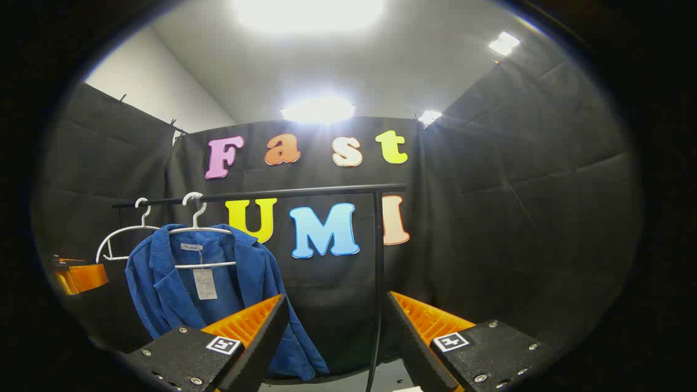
Relative to the camera, the spot at pixel [182, 193] is deeper than the spot at pixel [236, 297] by 0.576 m.
Relative to the camera, the spot at pixel [288, 60] is deeper than the spot at pixel [390, 138] by 0.582 m.
Relative to the camera, the spot at pixel [383, 171] is deeper than the spot at pixel [236, 256] by 0.755 m.
The 3D distance between the spot at pixel [390, 138] and the spot at pixel [182, 193] comes to 1.408 m.
From the lens, the spot at pixel [324, 153] is about 1.145 m away.
The real-world distance between the spot at pixel [236, 297] and the spot at pixel [383, 171] is approximately 0.996 m.
